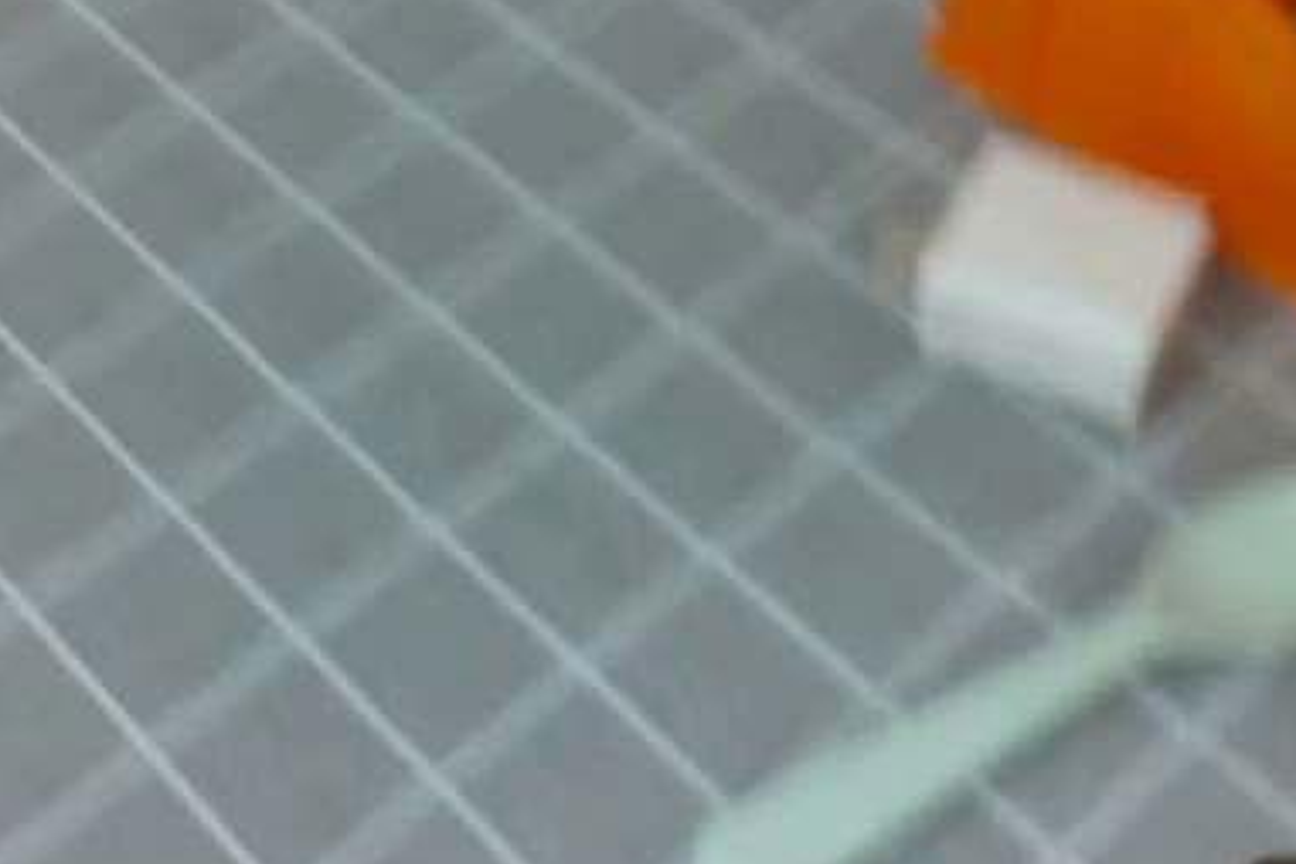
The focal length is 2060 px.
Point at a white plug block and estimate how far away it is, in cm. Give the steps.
Pixel: (1059, 263)
Edges: (938, 225), (1178, 321)
Size in the image = sqrt((1178 - 938)^2 + (321 - 225)^2) = 258 px
Real size ≈ 5.7 cm
Distance = focal length * real size / size in the image = 2060 * 5.7 / 258 = 45.5 cm
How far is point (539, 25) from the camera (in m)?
0.554
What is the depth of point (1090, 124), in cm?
49.3
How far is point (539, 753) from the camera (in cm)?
43.0
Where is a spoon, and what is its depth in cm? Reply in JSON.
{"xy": [1270, 566], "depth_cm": 43.9}
